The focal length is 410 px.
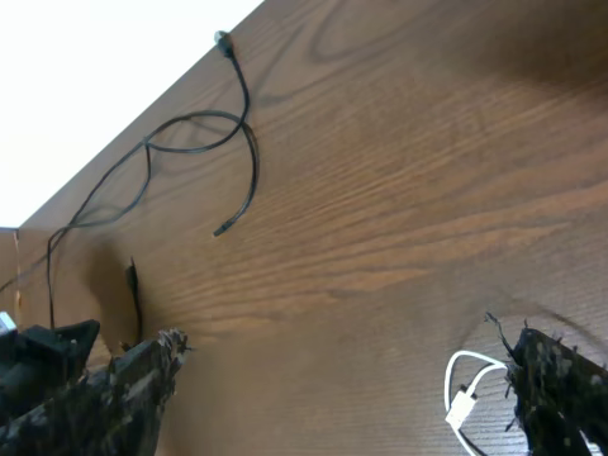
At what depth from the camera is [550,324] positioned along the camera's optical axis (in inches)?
10.65

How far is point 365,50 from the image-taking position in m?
0.381

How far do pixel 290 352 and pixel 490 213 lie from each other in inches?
9.21

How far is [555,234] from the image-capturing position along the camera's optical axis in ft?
0.893

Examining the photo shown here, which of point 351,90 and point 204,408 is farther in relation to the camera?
point 204,408

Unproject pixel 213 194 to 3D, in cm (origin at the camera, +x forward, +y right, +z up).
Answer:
(50.6, -10.9, 4.1)

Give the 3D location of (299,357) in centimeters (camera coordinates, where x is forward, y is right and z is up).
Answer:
(40.6, -0.4, -12.8)

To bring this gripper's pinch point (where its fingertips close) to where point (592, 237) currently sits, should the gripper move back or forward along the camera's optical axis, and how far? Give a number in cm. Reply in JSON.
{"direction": "forward", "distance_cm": 16.3}

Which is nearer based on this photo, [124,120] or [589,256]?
[589,256]

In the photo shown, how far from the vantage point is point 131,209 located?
62.4cm

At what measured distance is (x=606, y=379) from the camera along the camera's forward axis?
0.220 feet

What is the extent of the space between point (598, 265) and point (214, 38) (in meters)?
0.474

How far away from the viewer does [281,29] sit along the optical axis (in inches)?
17.79

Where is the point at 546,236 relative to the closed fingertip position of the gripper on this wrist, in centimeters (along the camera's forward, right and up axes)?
(18.1, 16.4, 2.9)

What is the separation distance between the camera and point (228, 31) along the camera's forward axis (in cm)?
50.5

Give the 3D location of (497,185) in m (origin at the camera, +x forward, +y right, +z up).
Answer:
(0.299, 0.145, 0.032)

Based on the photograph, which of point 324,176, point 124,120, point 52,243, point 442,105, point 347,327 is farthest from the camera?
point 52,243

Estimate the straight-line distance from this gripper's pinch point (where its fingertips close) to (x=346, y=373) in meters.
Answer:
0.295

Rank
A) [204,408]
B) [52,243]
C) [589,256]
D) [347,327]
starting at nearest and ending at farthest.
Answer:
[589,256]
[347,327]
[204,408]
[52,243]

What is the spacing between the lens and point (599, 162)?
0.847 feet

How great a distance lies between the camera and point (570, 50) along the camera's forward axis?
273mm

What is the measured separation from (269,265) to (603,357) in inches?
11.80

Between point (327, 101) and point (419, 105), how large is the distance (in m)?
0.100

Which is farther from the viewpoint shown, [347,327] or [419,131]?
[347,327]

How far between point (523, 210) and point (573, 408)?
9.60 inches

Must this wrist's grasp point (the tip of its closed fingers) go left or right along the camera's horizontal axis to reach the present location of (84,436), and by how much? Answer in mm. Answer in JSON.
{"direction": "left", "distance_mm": 41}

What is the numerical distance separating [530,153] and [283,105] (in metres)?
0.255
